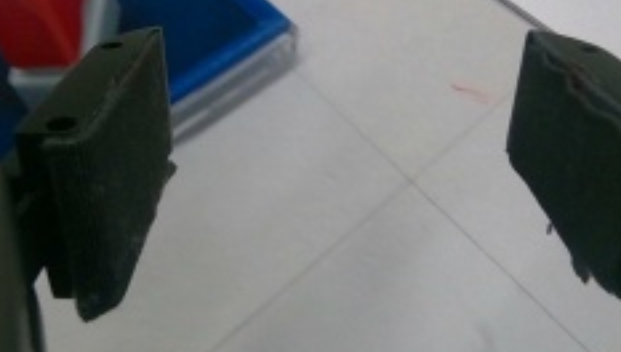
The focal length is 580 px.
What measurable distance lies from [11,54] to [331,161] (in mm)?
100

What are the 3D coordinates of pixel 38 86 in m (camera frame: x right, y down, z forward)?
(-0.080, -0.026, 0.167)

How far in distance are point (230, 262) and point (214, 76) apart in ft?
0.195

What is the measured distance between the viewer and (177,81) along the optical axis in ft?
0.601

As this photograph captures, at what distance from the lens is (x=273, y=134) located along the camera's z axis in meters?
0.193

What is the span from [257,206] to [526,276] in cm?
8.3

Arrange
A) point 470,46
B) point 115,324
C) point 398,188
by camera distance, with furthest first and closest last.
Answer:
point 470,46
point 398,188
point 115,324

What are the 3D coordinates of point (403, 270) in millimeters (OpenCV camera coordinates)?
(27, 27, 174)

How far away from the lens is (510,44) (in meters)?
0.211

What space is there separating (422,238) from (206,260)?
0.065 meters

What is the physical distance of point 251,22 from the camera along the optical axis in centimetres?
19.5

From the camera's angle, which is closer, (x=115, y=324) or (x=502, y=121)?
(x=115, y=324)

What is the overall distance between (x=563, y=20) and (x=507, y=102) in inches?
1.76

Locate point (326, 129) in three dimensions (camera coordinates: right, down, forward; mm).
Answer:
(5, -16, 194)

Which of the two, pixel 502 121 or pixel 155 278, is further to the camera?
pixel 502 121

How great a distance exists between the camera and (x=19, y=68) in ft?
0.540

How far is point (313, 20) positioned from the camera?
0.215 m

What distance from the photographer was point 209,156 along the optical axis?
0.189 meters

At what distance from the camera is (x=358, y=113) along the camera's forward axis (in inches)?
7.76

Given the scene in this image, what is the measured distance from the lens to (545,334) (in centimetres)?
16.6

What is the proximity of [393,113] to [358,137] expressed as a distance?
0.051 feet

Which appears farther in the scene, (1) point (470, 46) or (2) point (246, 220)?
(1) point (470, 46)

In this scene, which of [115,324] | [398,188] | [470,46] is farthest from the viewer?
[470,46]
